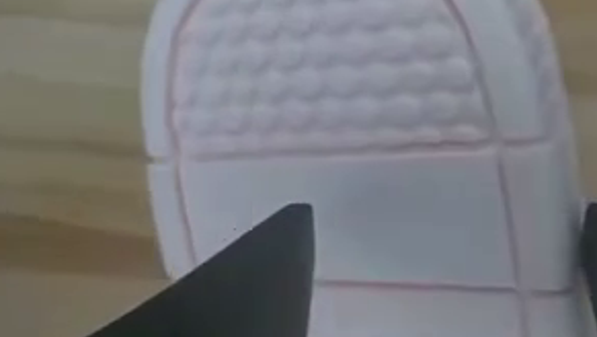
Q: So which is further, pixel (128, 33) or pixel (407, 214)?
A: pixel (128, 33)
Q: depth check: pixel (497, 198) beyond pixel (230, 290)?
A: yes
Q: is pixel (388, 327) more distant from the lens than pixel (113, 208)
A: no
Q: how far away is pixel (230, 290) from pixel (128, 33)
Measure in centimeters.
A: around 13.0 centimeters
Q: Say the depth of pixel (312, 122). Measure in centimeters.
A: around 12.9 centimeters
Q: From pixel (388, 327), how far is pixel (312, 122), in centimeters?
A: around 4.4 centimeters
